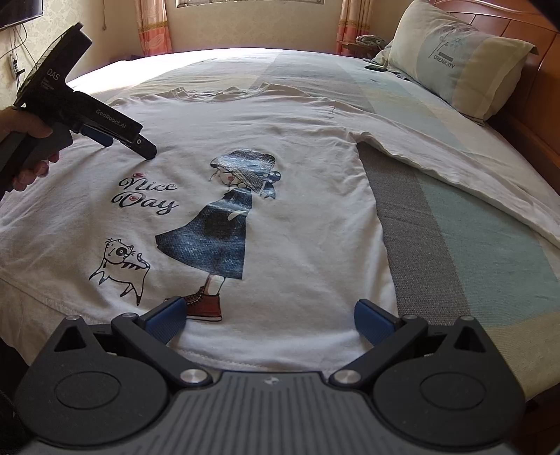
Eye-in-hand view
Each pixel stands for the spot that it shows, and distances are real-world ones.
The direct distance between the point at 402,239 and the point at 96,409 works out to 21cm.
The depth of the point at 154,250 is 17cm.
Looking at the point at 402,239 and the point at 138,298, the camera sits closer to the point at 138,298.
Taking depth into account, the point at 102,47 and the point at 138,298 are 288cm apart.
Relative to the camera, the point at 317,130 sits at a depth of 30cm.
